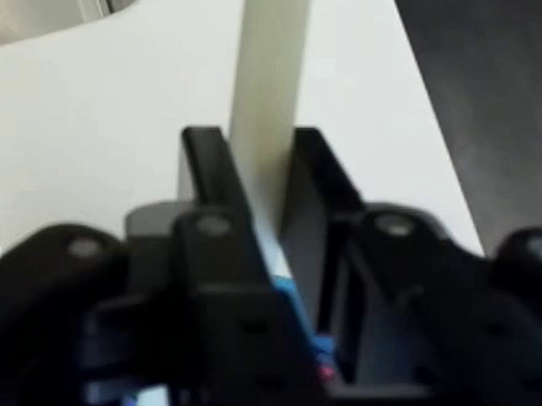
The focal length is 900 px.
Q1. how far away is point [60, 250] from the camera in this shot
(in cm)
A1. 12

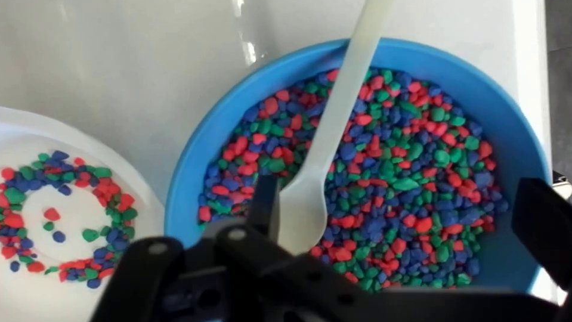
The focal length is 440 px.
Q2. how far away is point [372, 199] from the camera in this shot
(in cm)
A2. 22

